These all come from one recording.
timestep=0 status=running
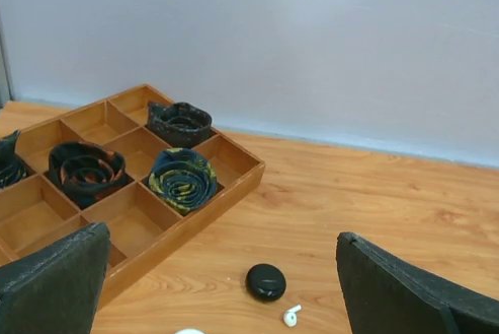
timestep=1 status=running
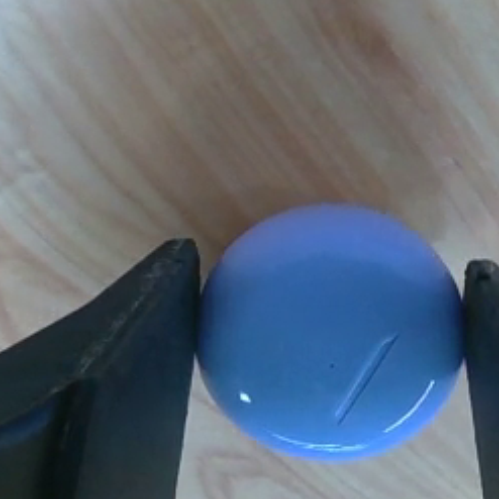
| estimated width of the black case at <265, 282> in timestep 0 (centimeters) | 4.9 |
